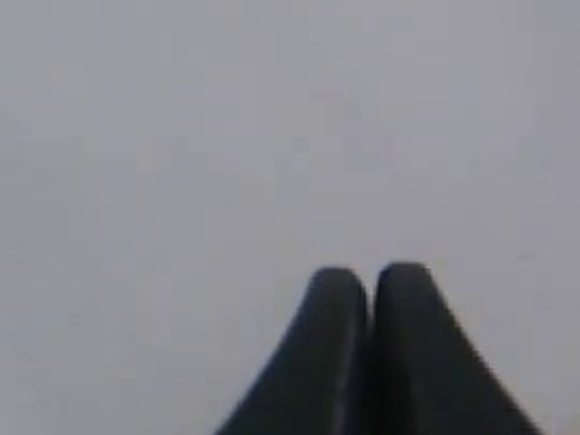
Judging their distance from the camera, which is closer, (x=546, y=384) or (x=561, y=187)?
(x=561, y=187)

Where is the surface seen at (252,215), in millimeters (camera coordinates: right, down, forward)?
(-24, -2, 698)

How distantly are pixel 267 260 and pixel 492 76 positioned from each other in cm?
19.0

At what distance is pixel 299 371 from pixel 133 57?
592 millimetres

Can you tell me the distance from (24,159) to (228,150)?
0.130m

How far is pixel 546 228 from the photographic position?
0.677 meters

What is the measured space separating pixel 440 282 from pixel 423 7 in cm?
18.2

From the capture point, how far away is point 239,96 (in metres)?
0.670

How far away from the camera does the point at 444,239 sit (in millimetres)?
690

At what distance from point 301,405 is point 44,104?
62.1 centimetres

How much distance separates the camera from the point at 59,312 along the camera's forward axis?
739 millimetres

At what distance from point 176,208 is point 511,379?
0.247 meters

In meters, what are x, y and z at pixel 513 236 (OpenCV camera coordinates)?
(0.143, 0.013, 0.682)

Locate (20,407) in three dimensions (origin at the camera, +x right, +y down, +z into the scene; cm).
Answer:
(-18.1, 12.5, 77.1)

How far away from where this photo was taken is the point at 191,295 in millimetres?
724

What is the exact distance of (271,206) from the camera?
0.695m

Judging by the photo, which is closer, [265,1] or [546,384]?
[265,1]

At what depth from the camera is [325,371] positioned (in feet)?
0.310

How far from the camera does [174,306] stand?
72.8cm

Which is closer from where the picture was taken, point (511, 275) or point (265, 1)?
point (265, 1)

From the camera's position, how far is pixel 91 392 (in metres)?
0.761
